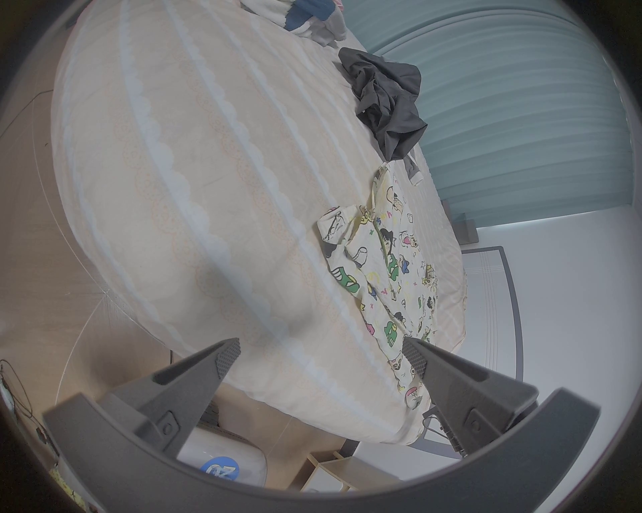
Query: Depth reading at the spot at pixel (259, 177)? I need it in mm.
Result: 149
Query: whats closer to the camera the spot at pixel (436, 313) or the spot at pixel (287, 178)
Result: spot at pixel (287, 178)
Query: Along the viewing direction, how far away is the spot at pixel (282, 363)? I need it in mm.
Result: 149
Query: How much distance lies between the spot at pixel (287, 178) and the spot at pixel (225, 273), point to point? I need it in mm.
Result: 114
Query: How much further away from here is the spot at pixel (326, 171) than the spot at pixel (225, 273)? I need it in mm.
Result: 95
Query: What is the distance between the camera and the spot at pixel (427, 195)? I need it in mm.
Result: 744
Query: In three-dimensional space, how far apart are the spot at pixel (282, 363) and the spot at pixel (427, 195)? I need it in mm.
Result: 912
